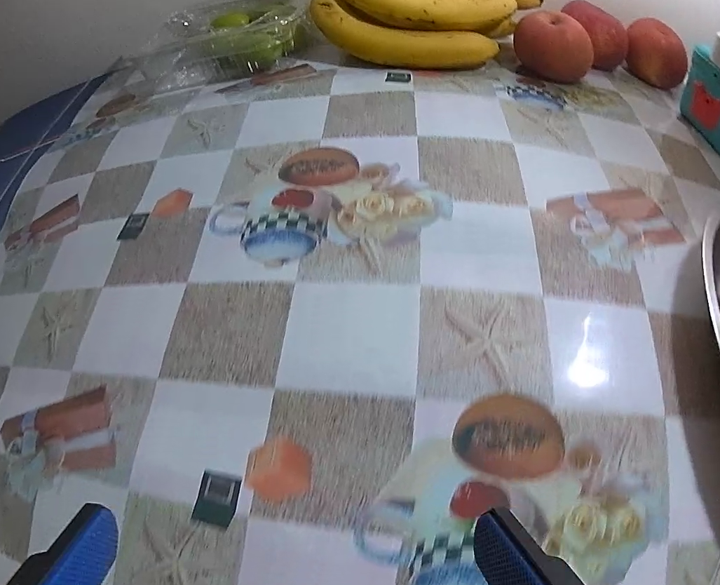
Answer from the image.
The spot at pixel (x=411, y=525) sits 15.7 centimetres from the camera.
The spot at pixel (x=587, y=581) has a depth from the camera of 13.5 centimetres.
The image puts the spot at pixel (x=189, y=129) at a depth of 32.7 centimetres.
From the camera, the spot at pixel (x=362, y=245) is more distant than the spot at pixel (x=626, y=550) by 10.0 centimetres.
